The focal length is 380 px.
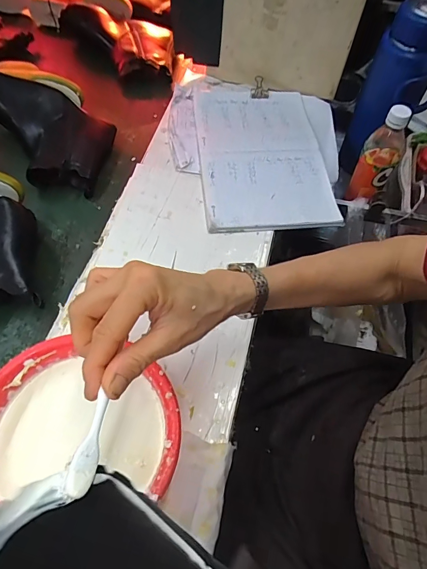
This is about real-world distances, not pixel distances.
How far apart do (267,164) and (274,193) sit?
0.063m

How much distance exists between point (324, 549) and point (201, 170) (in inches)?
20.67

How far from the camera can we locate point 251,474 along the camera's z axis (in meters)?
0.459

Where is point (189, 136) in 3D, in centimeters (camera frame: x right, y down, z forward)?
(-4.1, -25.4, 64.9)

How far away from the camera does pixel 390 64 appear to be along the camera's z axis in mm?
593

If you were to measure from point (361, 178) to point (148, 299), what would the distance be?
0.508 metres

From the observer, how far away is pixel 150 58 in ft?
2.447

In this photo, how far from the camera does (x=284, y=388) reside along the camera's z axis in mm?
500

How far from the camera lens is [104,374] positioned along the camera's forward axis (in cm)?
25.9

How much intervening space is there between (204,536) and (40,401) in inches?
8.43

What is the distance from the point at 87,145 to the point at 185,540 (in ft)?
2.024

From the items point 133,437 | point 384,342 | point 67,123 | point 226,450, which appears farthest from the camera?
point 384,342

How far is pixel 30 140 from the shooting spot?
25.19 inches

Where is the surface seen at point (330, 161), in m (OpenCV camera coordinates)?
(0.203, -0.215, 0.658)

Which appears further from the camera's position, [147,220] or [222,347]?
[147,220]

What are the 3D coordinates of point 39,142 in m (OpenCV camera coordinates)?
(-0.293, -0.239, 0.635)

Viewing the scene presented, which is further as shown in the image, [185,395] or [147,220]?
[147,220]

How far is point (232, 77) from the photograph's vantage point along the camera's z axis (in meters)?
0.744

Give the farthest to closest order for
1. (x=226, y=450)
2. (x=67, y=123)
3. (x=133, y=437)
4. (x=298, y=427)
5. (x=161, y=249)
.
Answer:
(x=67, y=123) → (x=161, y=249) → (x=298, y=427) → (x=226, y=450) → (x=133, y=437)

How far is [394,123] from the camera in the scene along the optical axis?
564mm

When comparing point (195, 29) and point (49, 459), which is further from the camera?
point (195, 29)

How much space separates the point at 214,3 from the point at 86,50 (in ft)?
1.087

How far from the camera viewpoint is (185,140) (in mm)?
641
